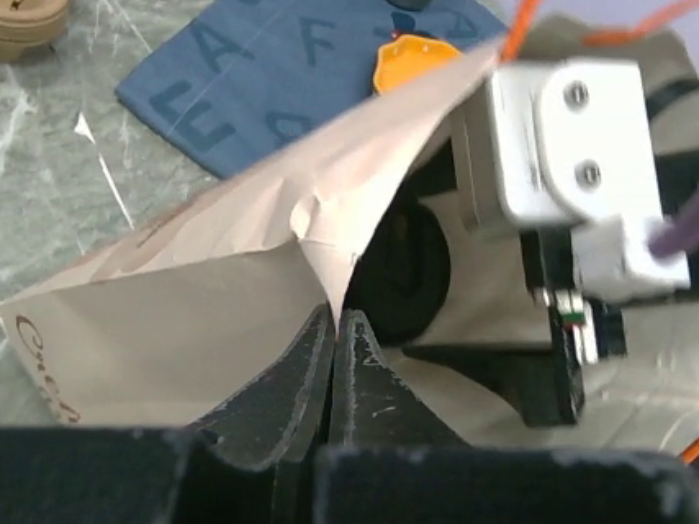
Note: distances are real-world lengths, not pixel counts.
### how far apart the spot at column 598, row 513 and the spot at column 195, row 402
about 18.0 centimetres

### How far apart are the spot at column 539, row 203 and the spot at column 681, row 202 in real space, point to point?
about 8.6 centimetres

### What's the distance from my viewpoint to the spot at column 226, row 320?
about 17.0 centimetres

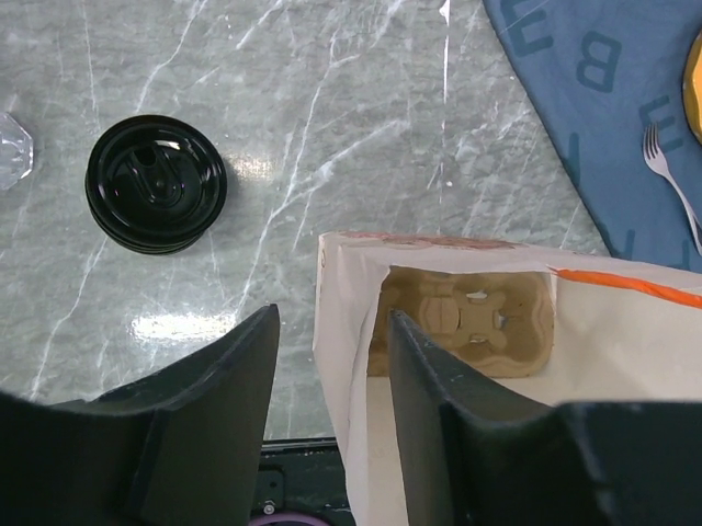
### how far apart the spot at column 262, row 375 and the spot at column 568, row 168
about 41.6 centimetres

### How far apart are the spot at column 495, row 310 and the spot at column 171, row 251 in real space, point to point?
about 30.7 centimetres

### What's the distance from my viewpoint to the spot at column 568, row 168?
about 43.1 centimetres

